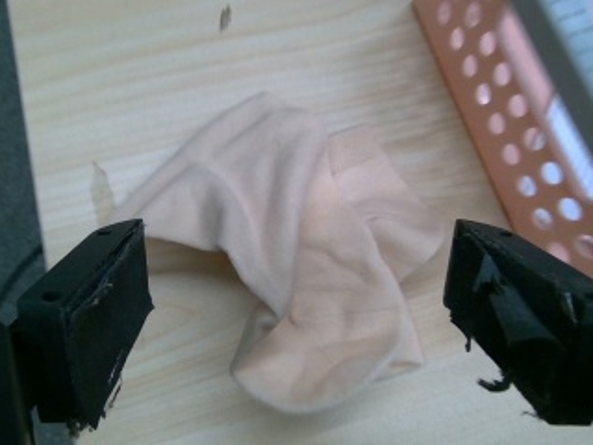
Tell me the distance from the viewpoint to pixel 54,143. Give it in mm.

About 189 mm

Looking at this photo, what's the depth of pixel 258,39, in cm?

About 21.1 cm

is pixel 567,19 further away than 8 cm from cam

Yes

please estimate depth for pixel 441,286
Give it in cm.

About 19.0 cm

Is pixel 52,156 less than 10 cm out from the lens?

No

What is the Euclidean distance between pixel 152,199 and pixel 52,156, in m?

About 0.058 m

